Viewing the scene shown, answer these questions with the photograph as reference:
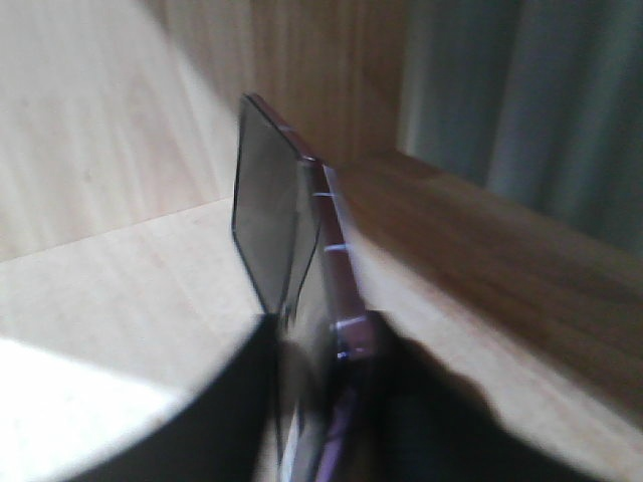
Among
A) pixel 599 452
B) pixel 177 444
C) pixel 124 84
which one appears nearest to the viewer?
pixel 177 444

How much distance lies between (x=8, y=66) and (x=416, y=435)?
0.724 feet

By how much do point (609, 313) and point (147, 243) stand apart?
0.23m

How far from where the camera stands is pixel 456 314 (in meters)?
0.22

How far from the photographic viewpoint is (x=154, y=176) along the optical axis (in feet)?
0.87

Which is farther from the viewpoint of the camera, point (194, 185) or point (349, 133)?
point (349, 133)

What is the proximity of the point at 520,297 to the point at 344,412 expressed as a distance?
163mm

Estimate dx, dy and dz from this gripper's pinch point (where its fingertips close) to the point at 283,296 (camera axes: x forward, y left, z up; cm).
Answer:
(4.9, 1.3, 0.6)

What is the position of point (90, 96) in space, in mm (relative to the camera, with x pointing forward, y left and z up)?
(230, 106, 60)

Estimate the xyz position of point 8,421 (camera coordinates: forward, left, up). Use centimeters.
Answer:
(17.3, 10.9, -6.8)

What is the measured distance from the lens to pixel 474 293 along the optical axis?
9.34 inches

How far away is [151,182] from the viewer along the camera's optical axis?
0.27 meters

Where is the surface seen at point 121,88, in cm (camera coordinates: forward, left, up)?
(23.6, 9.5, 6.5)

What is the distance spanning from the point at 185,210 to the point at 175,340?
0.336 ft

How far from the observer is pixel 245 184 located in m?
0.24

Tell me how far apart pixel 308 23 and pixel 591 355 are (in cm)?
21.8

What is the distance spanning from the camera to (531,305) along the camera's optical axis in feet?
0.75

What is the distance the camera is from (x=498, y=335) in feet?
0.70

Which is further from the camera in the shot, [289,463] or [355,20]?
[355,20]

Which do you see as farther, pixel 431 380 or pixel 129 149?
pixel 129 149

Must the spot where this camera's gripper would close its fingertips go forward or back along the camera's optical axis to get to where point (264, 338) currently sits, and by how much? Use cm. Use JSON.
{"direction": "back", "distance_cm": 2.1}

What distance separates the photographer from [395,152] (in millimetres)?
394

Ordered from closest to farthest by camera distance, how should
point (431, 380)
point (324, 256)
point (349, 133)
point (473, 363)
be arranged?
point (431, 380)
point (324, 256)
point (473, 363)
point (349, 133)

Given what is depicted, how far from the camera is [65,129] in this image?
0.23 m

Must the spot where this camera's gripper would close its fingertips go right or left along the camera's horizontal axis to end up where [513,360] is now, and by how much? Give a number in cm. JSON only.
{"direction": "right", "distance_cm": 7.6}

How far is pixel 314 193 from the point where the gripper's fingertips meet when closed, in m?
0.04
